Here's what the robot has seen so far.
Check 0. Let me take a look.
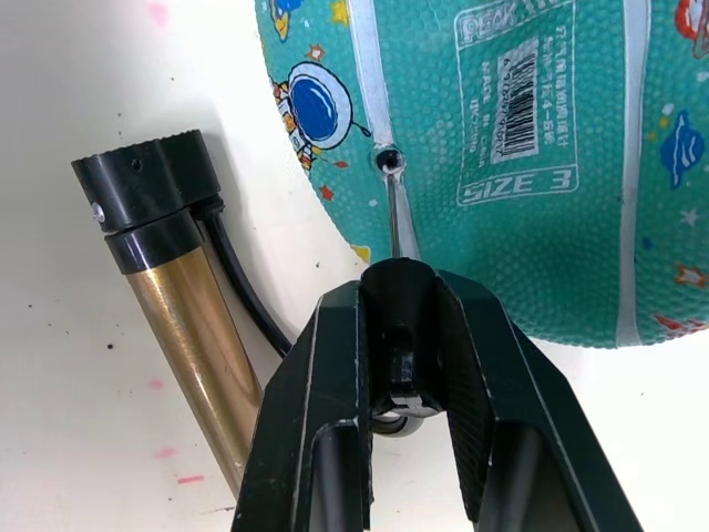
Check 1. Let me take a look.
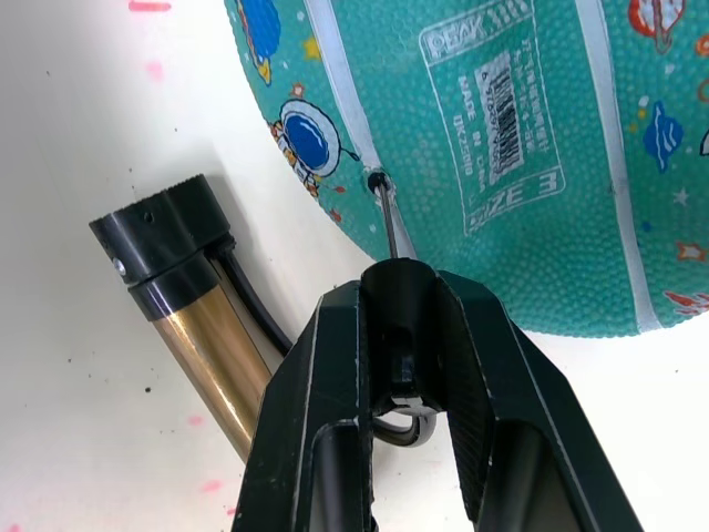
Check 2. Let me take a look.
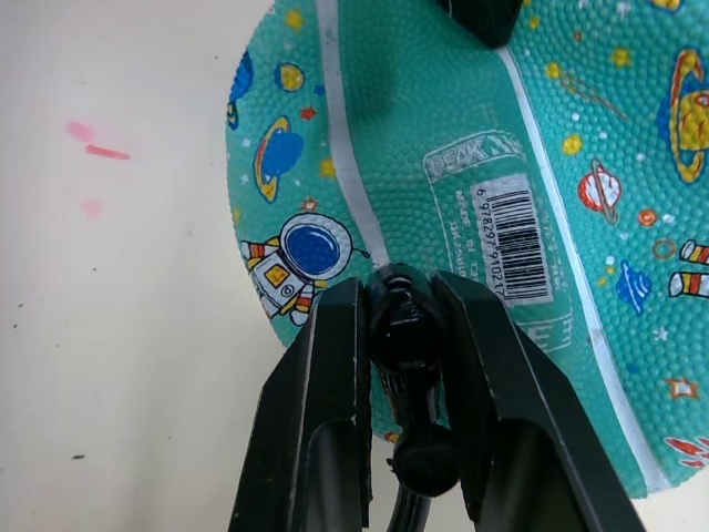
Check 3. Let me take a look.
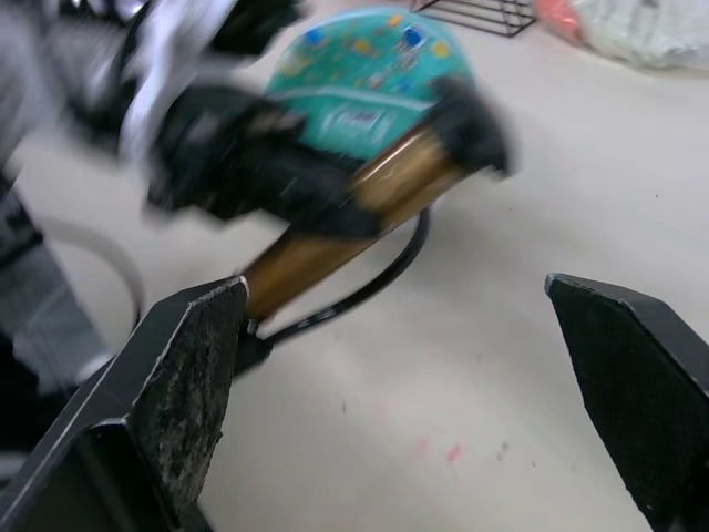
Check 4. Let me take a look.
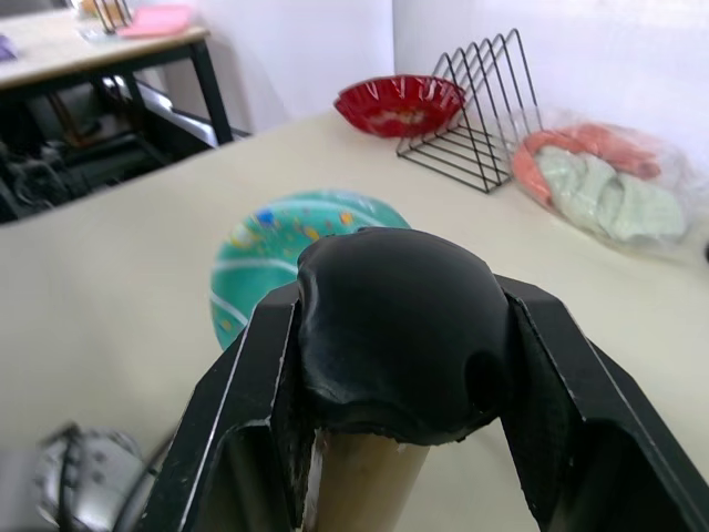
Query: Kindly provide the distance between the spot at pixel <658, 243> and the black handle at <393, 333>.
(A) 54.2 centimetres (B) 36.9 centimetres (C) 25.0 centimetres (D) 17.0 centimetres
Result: (A) 54.2 centimetres
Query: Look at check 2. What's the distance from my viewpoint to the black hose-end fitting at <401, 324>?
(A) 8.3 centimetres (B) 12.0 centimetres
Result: (A) 8.3 centimetres
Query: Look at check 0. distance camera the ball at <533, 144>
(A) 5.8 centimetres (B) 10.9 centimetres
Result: (B) 10.9 centimetres
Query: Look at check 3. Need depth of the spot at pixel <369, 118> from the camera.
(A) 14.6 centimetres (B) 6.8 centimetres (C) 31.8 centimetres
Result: (C) 31.8 centimetres
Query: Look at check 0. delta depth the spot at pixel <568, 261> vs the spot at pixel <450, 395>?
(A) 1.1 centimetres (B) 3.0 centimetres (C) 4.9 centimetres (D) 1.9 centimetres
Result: (B) 3.0 centimetres
